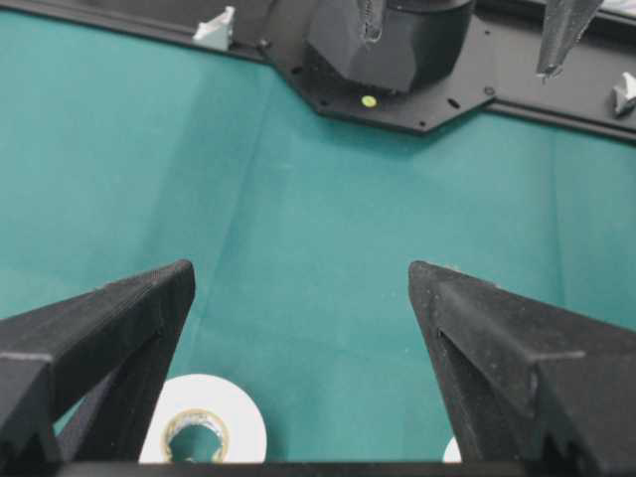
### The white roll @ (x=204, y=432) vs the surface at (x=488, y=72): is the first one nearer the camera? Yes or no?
yes

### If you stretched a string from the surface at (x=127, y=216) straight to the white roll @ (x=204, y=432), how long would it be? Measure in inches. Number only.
6.0

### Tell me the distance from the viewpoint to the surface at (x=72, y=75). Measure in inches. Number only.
18.8

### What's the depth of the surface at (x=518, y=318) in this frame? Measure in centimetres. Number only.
10.3

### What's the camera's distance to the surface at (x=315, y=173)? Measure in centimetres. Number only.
46.7

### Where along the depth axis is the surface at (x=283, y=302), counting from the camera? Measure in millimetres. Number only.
409

